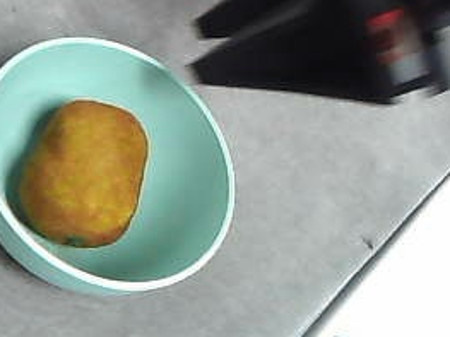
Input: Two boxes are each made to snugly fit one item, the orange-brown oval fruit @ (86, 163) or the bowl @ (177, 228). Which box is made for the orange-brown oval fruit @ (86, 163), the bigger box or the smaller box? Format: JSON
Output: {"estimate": "the smaller box"}
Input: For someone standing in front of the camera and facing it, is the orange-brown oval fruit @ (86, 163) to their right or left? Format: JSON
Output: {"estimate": "right"}
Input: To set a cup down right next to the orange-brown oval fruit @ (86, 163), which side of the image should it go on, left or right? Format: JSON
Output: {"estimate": "left"}
